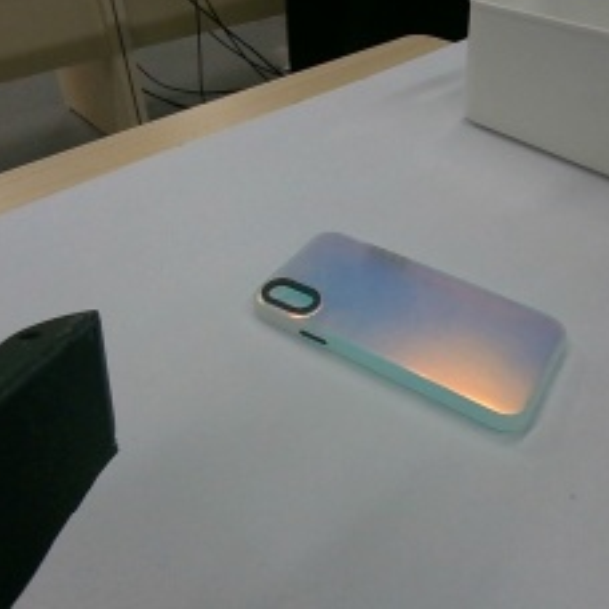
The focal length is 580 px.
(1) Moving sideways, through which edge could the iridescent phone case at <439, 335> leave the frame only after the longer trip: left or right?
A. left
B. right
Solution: A
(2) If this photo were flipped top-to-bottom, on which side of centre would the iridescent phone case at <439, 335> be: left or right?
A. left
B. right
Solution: B
